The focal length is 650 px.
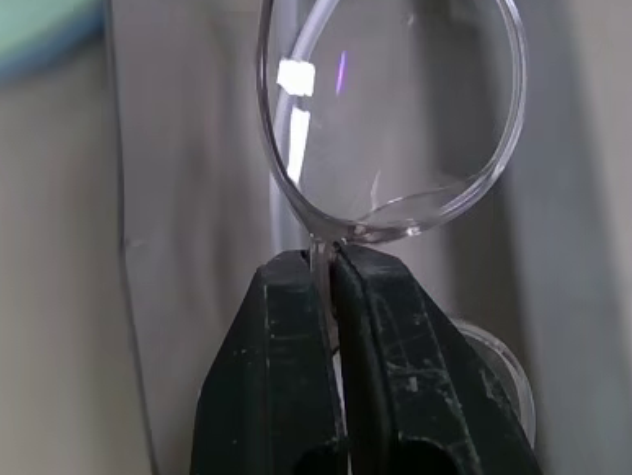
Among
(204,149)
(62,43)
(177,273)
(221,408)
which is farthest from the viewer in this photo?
(62,43)

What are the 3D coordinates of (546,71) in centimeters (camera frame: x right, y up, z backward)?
(4.5, 3.3, -12.8)

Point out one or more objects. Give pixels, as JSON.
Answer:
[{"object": "glasses", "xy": [397, 62]}, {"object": "open grey case", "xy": [209, 113]}]

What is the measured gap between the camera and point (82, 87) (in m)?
0.184

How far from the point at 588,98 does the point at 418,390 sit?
108 mm

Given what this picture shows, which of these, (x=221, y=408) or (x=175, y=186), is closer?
(x=221, y=408)

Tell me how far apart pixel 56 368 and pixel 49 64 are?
0.092 meters

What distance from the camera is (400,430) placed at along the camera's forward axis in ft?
0.210

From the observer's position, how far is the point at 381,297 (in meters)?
0.080

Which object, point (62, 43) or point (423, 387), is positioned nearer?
point (423, 387)

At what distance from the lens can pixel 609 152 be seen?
149mm

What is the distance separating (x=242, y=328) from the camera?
0.252ft

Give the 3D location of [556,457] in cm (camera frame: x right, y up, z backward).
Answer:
(4.5, -4.2, -12.8)

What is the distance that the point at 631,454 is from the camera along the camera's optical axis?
0.434 feet

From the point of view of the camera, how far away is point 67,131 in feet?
0.606

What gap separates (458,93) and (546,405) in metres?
0.064

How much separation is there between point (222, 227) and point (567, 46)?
3.14 inches

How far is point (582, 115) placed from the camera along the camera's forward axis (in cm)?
13.0
